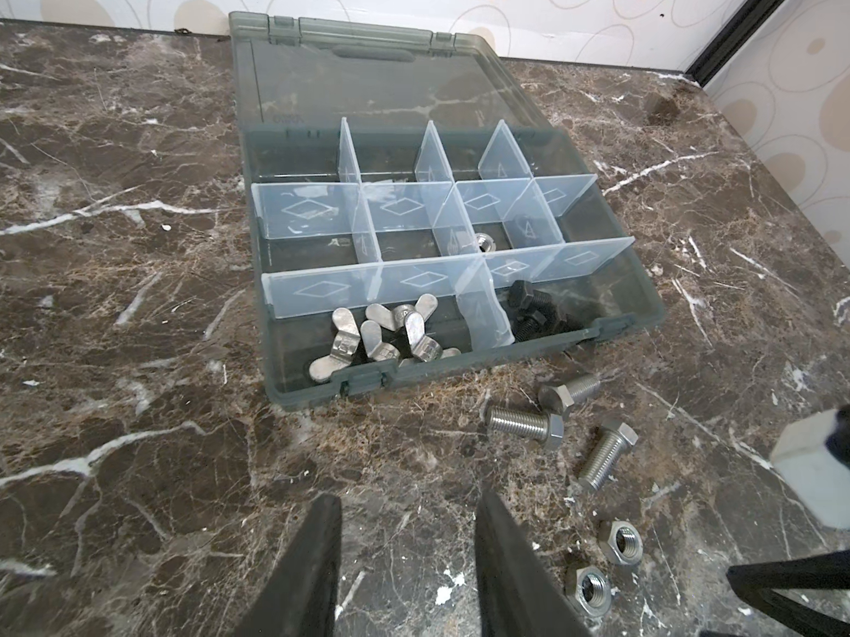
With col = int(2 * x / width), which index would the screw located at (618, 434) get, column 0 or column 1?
Column 1
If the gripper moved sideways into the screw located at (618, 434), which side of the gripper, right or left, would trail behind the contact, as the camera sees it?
Left
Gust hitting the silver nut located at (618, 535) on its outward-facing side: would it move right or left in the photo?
Left
